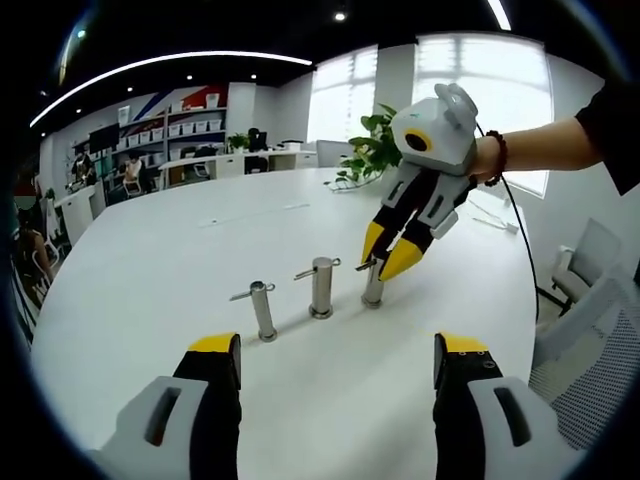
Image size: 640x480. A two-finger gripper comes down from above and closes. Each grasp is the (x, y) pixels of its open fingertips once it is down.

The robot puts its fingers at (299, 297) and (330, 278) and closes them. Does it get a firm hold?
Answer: No

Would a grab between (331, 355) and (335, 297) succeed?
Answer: No

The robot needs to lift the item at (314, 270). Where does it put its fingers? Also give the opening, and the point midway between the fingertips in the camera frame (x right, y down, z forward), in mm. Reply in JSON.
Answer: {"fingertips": [[304, 284], [337, 293]], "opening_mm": 35, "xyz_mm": [-12, 45, 206]}

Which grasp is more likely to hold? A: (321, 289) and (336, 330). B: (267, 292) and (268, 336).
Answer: B

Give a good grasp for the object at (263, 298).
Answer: [[251, 336], [272, 293]]

